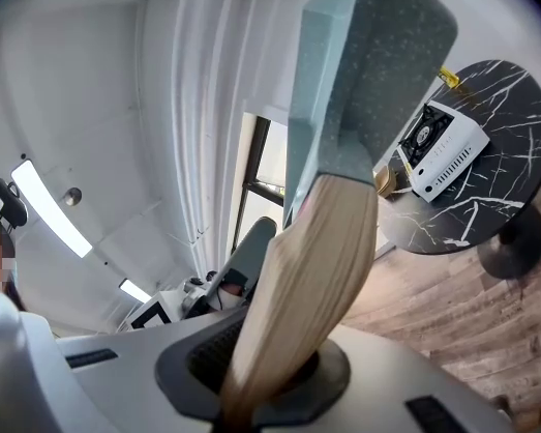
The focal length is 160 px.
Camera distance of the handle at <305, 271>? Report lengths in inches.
2.0
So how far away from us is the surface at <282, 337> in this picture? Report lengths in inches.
1.8
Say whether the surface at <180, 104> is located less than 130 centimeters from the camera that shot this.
yes
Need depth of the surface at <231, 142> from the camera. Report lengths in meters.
1.460
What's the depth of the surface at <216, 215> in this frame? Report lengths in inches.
91.2
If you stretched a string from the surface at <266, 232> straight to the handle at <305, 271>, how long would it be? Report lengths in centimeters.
10.8
